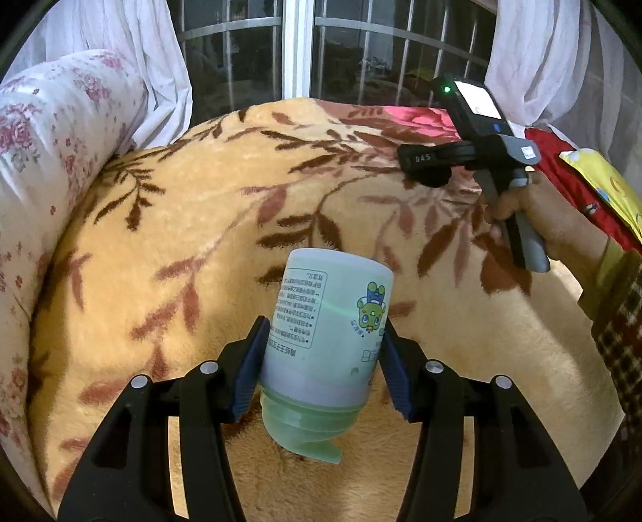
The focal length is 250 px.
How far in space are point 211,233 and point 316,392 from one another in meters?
0.18

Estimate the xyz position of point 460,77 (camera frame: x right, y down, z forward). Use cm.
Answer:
(14.8, -19.8, 17.9)

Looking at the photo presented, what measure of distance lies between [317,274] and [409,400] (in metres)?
0.06

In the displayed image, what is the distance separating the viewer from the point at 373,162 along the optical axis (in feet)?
1.06

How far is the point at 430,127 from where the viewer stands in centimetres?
43.6

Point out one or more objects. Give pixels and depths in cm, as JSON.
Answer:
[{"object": "blanket", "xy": [200, 224], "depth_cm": 21.7}, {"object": "pale green bottle", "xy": [327, 341], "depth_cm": 8.4}]

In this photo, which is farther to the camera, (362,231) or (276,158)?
(276,158)

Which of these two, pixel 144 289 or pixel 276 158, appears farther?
pixel 276 158

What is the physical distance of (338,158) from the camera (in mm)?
316

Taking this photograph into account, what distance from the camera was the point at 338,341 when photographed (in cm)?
8.4

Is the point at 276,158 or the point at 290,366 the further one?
the point at 276,158

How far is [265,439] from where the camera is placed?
110mm

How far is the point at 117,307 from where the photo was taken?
15.0 cm

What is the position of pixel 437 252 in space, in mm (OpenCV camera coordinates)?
(111, -8, 222)

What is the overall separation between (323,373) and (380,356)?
33mm

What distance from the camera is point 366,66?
0.47 meters

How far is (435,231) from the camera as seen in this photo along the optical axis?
0.778 feet

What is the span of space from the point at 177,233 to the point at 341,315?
0.19 metres
